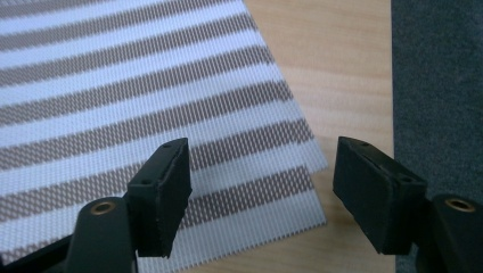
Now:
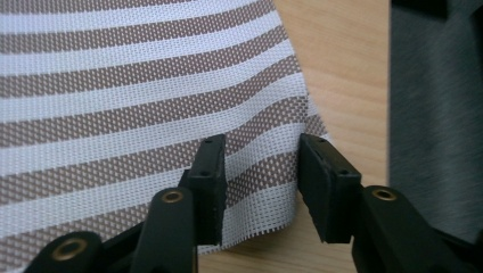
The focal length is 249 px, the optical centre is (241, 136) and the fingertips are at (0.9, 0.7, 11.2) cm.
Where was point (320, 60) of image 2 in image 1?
[310, 58]
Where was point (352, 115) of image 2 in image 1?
[350, 113]
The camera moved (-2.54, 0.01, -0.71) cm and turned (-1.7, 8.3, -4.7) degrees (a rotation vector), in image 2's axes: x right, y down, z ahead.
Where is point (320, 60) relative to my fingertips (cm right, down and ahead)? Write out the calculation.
Match in image 1: (310, 58)
Lens distortion: small
Corrected for the turn = (310, 58) rotated by (1.7, -8.3, 4.7) degrees = (279, 57)
Disparity in x = 279 - 320 = -41 px
Pixels from centre = 279 - 241 = 38 px
Depth = (focal length × move right - pixels from centre × move ahead) / disparity = (249 × (-2.54) - 38 × (-0.71)) / (-41) = (-632.46 - (-26.98)) / (-41) = -605.48 / (-41) = 14.8 cm
Right of the camera = (x - centre x) × depth / focal length = (320 - 241) × 14.8 / 249 = 4.7 cm
Down from the camera = (y - centre y) × depth / focal length = (60 - 136) × 14.8 / 249 = -4.5 cm
Offset = (right, down, depth) - fingertips = (4.7, -4.5, 14.8) - (0.9, 0.7, 11.2) = (3.8, -5.2, 3.6) cm
Between the fingers? no
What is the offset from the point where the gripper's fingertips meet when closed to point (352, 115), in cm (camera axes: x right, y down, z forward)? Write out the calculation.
Match in image 1: (350, 113)
Lens distortion: small
Corrected for the turn = (350, 113) rotated by (1.7, -8.3, 4.7) degrees = (311, 114)
Disparity in x = 311 - 352 = -41 px
Pixels from centre = 311 - 241 = 70 px
Depth = (focal length × move right - pixels from centre × move ahead) / disparity = (249 × (-2.54) - 70 × (-0.71)) / (-41) = (-632.46 - (-49.7)) / (-41) = -582.76 / (-41) = 14.2 cm
Right of the camera = (x - centre x) × depth / focal length = (352 - 241) × 14.2 / 249 = 6.3 cm
Down from the camera = (y - centre y) × depth / focal length = (115 - 136) × 14.2 / 249 = -1.2 cm
Offset = (right, down, depth) - fingertips = (6.3, -1.2, 14.2) - (0.9, 0.7, 11.2) = (5.4, -1.9, 3.0) cm
Between the fingers? no
